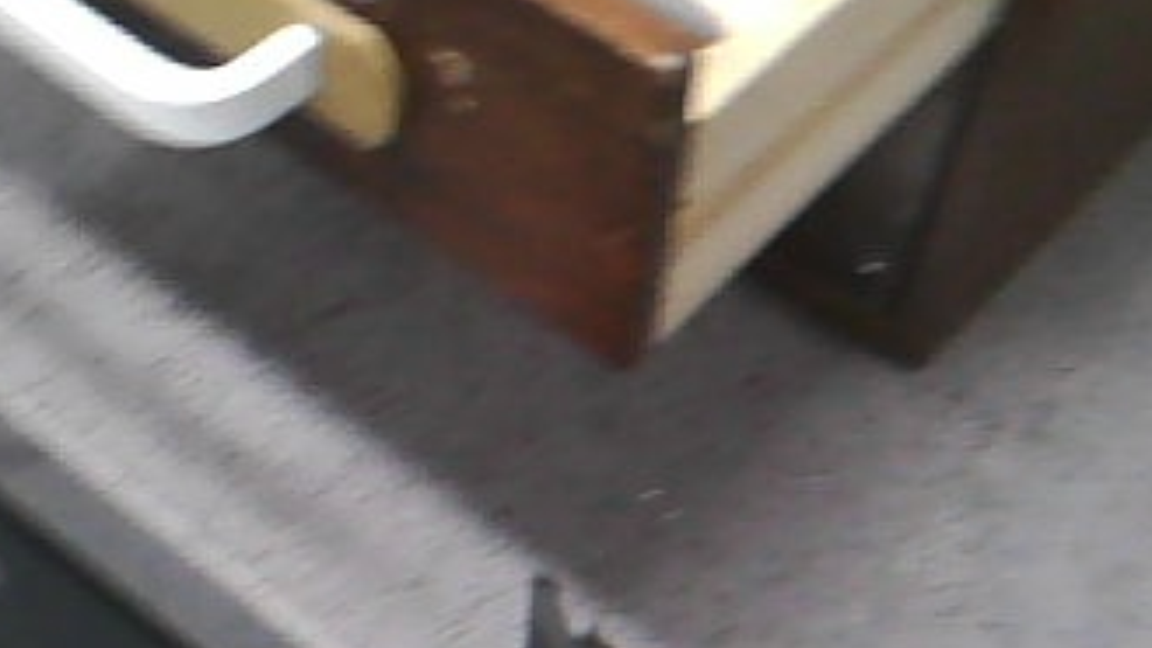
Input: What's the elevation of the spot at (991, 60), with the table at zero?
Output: about 10.7 centimetres
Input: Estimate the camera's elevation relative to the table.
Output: about 35.8 centimetres
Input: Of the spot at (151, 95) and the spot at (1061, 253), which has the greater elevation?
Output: the spot at (151, 95)
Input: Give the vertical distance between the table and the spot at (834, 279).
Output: about 2.0 centimetres
